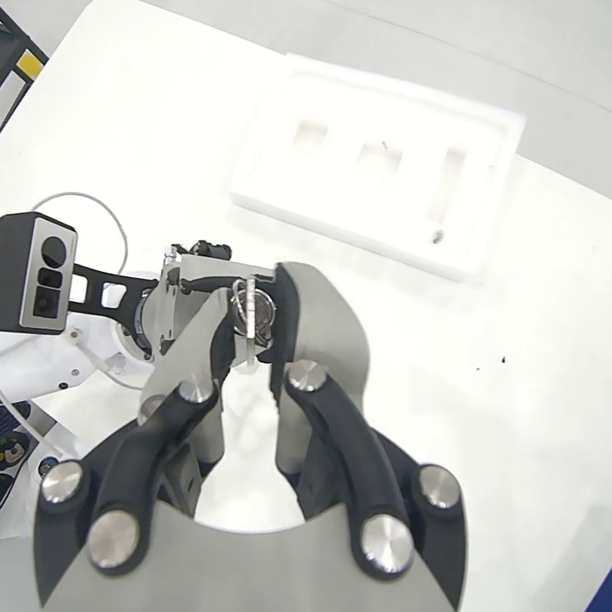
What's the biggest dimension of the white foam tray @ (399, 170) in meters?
0.314 meters

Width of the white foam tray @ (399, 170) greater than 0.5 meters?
no

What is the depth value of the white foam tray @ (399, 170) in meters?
0.429 meters

